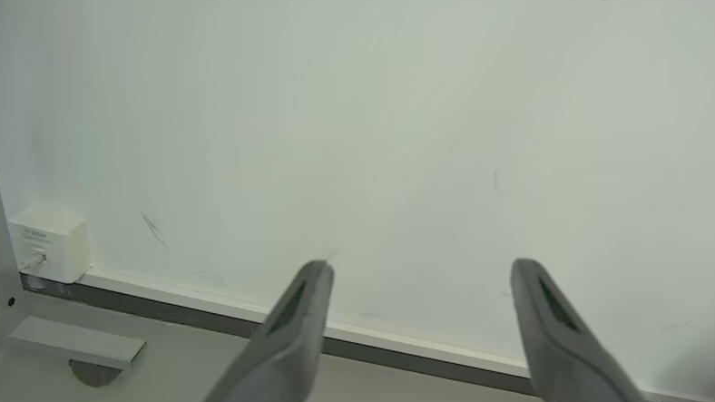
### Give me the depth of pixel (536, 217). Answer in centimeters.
59.1 centimeters

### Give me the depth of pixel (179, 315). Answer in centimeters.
73.4 centimeters

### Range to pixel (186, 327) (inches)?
29.0 inches

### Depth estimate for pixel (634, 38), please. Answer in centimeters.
48.5 centimeters

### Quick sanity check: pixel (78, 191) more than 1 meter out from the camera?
nope

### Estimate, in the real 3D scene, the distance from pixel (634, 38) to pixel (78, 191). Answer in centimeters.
76.2 centimeters

